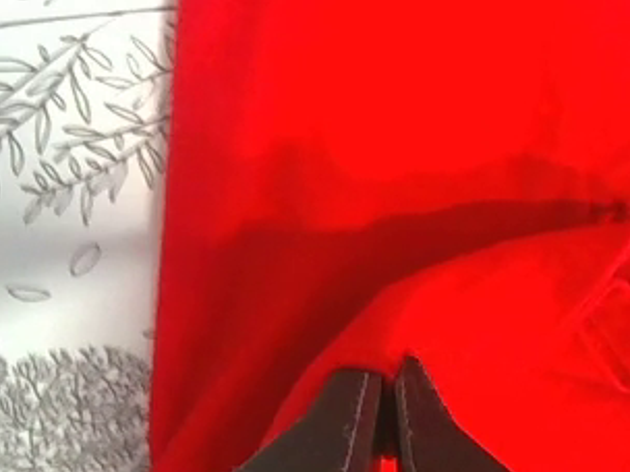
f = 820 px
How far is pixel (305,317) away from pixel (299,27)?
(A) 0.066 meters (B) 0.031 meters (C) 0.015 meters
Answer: (A)
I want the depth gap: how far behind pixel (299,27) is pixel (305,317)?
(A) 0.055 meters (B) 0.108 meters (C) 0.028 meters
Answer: (C)
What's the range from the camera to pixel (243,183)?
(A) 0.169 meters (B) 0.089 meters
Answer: (A)
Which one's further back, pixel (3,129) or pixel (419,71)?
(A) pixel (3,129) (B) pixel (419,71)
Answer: (B)
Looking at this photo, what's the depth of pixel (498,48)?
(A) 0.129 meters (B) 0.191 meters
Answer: (B)
